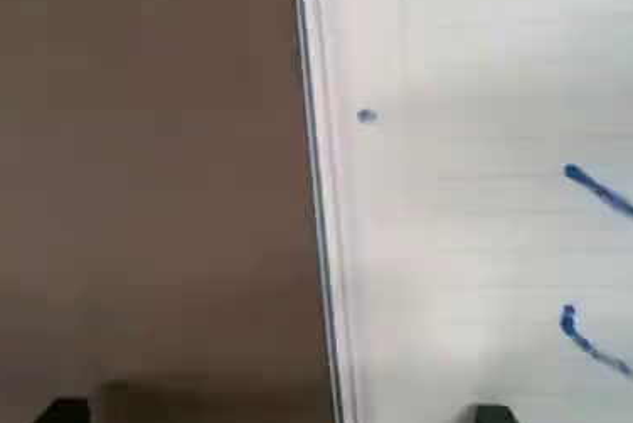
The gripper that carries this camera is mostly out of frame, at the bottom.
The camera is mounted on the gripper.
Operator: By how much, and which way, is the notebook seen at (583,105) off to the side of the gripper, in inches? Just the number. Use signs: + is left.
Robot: -2.5
